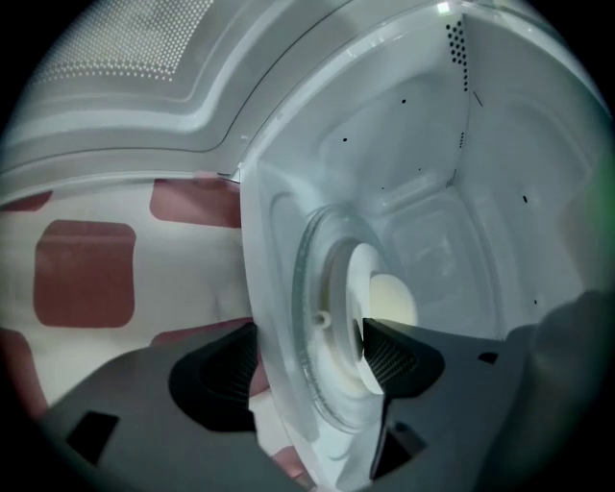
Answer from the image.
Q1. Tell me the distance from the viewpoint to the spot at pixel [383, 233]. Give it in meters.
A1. 0.266

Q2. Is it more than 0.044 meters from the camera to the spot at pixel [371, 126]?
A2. Yes.

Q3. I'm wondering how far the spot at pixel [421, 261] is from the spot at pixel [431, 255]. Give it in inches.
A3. 0.9

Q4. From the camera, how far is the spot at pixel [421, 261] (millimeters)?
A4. 226

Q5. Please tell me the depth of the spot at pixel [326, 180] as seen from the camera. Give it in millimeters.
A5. 148

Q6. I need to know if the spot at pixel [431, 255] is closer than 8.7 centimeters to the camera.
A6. No.

